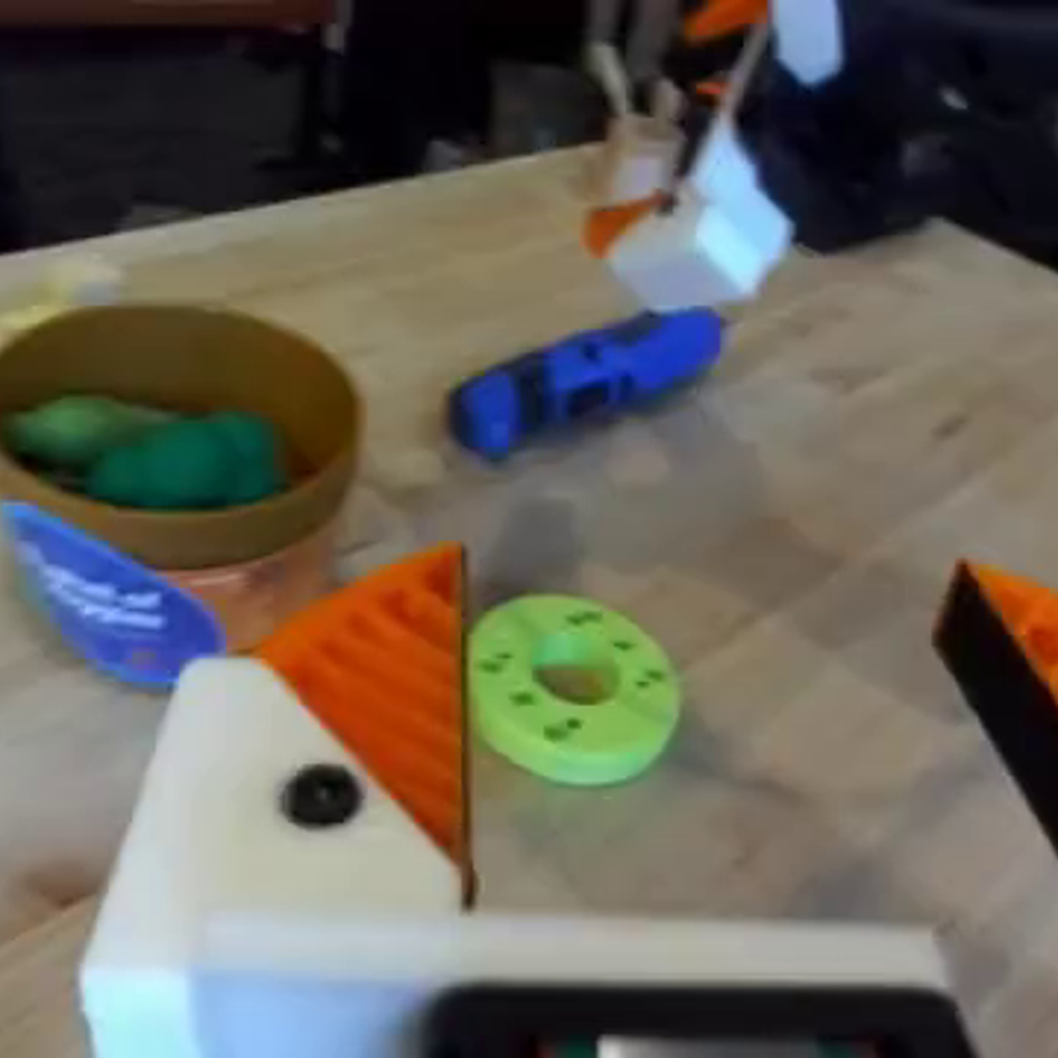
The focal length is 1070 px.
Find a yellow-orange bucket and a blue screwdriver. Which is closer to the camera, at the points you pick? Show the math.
Yellow-orange bucket: at (157, 574), depth ≈ 36.4 cm
Blue screwdriver: at (586, 374), depth ≈ 58.4 cm
Comparison: 36.4 < 58.4
Closer: yellow-orange bucket
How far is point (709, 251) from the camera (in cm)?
39.7
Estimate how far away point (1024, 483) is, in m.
0.646
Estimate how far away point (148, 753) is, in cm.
39.5
